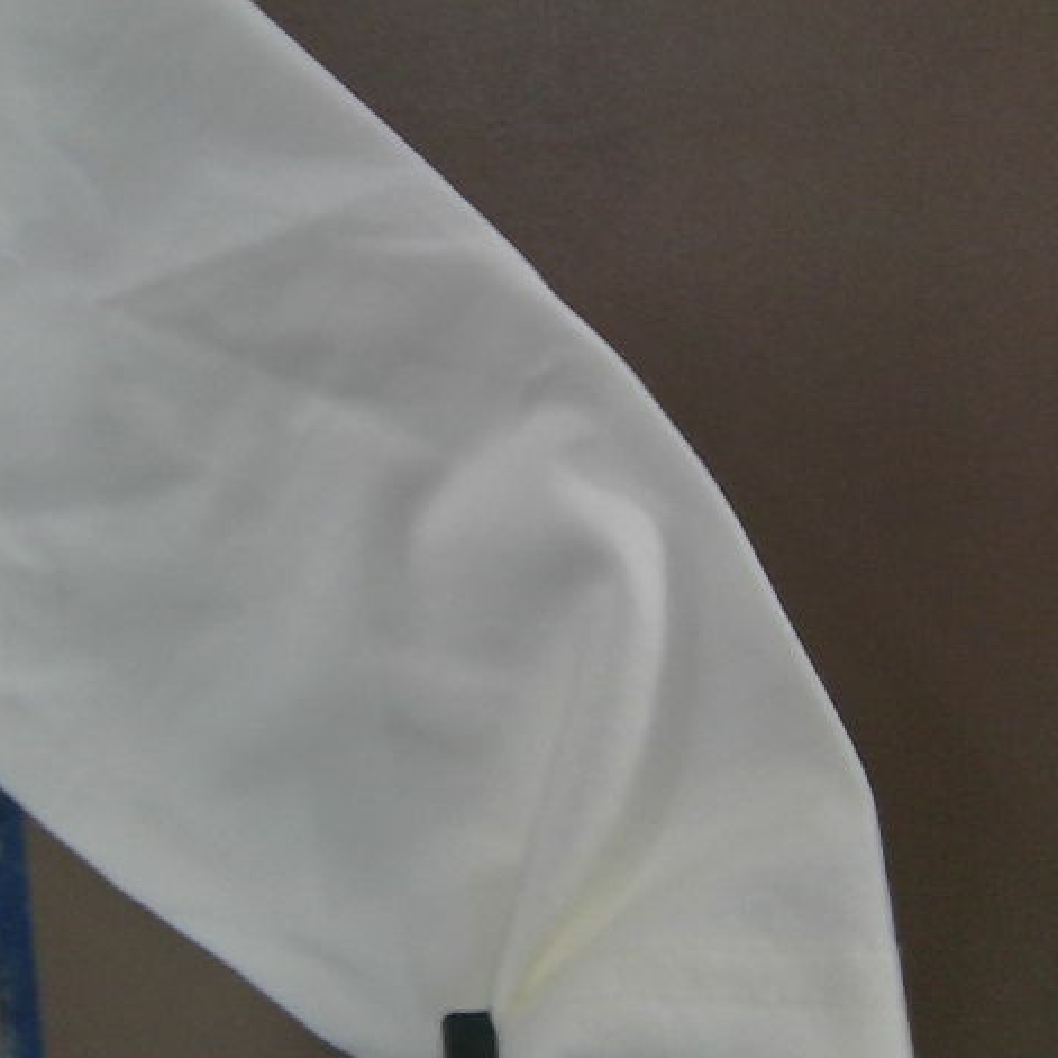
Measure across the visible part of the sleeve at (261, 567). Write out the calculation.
Physical span ≈ 12.7 cm
Edges: (45, 828), (521, 256)
Span in the image = sqrt((521 - 45)^2 + (828 - 256)^2) = 744 px
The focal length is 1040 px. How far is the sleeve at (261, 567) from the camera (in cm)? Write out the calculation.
Depth = focal length * physical span / span in the image = 1040 * 12.7 / 744 = 17.8 cm
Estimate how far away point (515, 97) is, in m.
0.18
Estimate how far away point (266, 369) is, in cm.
17.7
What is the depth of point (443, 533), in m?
0.17
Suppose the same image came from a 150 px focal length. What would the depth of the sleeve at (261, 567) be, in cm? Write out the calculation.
Depth = focal length * physical span / span in the image = 150 * 12.7 / 744 = 2.6 cm
